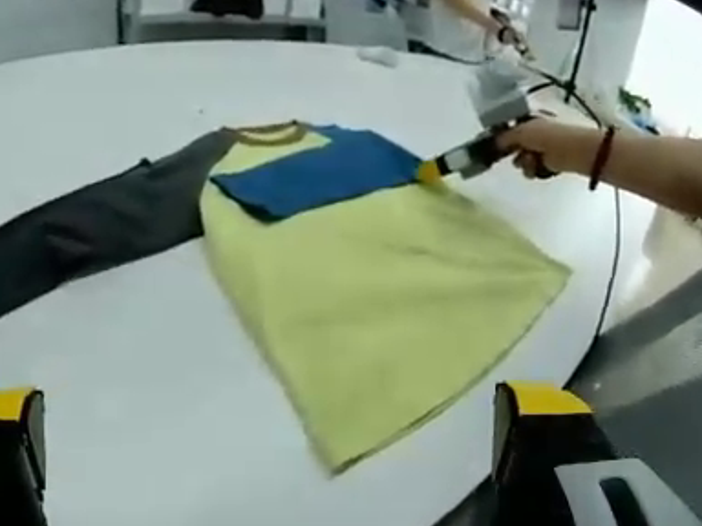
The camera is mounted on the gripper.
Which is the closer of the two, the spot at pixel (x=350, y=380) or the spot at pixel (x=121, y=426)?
The spot at pixel (x=121, y=426).
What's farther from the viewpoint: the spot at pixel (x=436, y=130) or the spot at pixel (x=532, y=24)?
The spot at pixel (x=532, y=24).
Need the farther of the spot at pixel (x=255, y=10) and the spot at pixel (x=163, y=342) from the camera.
The spot at pixel (x=255, y=10).
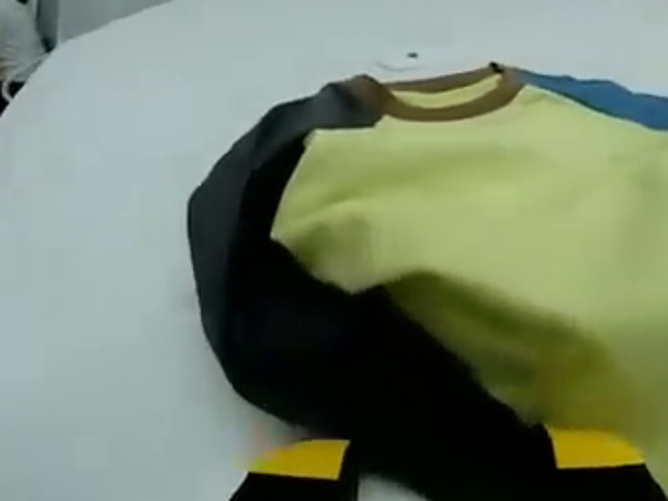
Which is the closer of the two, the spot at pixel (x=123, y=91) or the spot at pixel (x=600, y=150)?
The spot at pixel (x=600, y=150).
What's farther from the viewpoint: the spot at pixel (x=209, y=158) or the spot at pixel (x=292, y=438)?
The spot at pixel (x=209, y=158).
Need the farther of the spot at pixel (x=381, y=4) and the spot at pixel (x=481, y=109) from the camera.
The spot at pixel (x=381, y=4).
